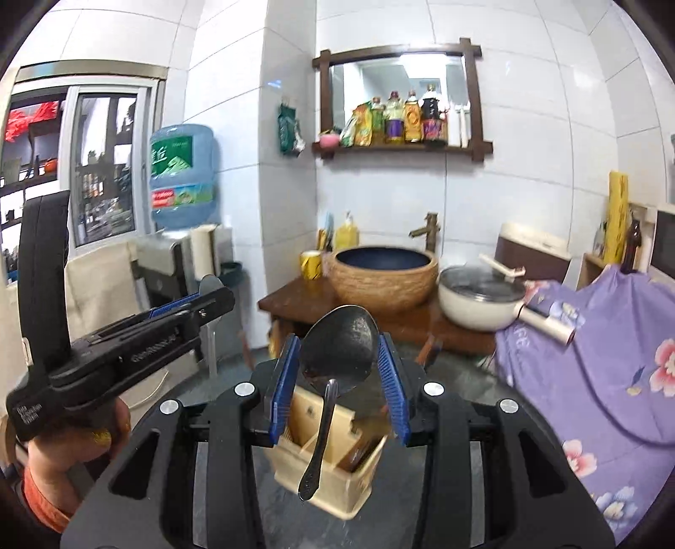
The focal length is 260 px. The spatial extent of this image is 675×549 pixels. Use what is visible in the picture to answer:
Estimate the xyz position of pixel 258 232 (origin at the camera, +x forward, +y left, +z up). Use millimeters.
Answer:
(904, 284, 145)

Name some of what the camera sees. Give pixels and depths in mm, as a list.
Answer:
- cream utensil caddy (338, 486): 192 mm
- dark spoon (340, 346): 127 mm

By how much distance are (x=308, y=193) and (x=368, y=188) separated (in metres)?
0.271

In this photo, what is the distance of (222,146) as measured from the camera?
34.10 inches

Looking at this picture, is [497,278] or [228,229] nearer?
[497,278]

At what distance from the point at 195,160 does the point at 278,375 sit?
3.041ft

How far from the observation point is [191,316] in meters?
0.113

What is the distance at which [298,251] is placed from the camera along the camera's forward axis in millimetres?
1129

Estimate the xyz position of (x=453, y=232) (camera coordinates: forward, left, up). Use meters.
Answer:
(1.004, -0.485, 0.170)

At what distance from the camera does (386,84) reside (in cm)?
92.1

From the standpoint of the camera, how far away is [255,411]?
71 millimetres

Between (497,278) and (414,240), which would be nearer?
(497,278)

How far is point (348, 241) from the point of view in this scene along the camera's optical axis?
113.5cm

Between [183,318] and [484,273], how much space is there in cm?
83.0

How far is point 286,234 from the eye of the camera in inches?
40.90

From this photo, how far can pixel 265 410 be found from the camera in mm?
71

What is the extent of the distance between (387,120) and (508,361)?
94.8 cm

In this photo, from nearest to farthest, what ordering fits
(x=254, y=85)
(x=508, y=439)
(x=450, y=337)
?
(x=508, y=439), (x=450, y=337), (x=254, y=85)
